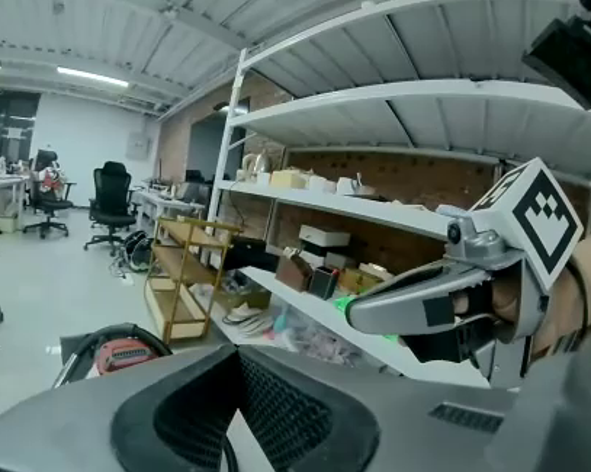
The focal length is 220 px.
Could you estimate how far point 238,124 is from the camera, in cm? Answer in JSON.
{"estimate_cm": 124.3}
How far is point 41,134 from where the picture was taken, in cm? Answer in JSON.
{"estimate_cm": 230.9}
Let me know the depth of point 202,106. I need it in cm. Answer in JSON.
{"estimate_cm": 306.5}
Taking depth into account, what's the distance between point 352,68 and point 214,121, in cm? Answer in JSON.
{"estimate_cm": 137.1}
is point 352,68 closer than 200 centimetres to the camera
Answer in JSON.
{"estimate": true}
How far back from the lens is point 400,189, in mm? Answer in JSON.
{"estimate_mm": 1292}
